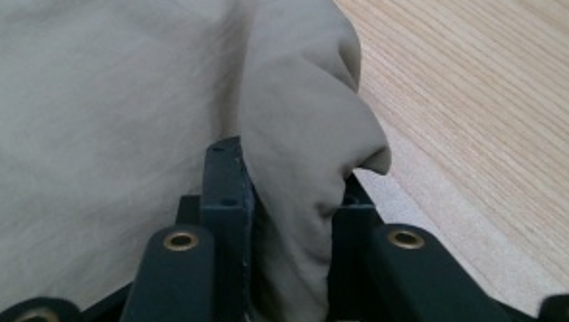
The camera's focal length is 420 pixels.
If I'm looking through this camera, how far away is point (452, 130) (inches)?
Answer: approximately 5.3 inches
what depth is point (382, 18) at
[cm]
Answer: approximately 15.3 centimetres
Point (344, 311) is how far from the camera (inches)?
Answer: approximately 3.2 inches
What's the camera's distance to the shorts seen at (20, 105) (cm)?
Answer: approximately 11.0 centimetres
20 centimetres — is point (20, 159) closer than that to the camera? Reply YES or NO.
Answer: YES
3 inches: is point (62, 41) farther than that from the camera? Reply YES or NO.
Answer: YES
